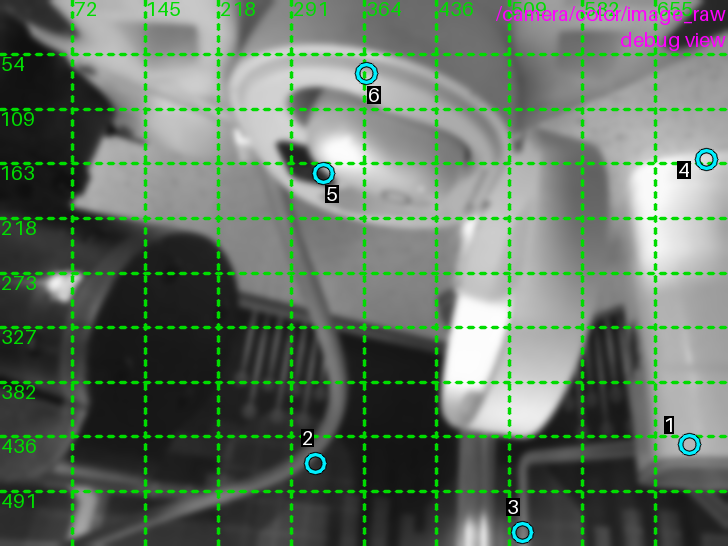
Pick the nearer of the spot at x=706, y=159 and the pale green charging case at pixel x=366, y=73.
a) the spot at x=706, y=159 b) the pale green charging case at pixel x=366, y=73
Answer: b)
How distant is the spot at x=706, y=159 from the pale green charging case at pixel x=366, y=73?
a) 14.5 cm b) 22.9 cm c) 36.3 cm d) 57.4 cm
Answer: c)
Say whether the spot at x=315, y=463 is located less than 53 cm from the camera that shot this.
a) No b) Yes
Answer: a)
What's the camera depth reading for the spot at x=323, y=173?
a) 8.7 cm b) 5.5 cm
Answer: a)
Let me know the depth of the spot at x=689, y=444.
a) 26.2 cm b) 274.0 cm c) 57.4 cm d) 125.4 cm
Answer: a)
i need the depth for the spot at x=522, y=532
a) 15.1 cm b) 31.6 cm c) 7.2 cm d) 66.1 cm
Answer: d)
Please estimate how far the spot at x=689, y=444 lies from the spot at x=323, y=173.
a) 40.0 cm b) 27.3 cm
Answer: b)
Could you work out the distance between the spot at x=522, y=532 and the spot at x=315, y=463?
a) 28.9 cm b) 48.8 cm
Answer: a)
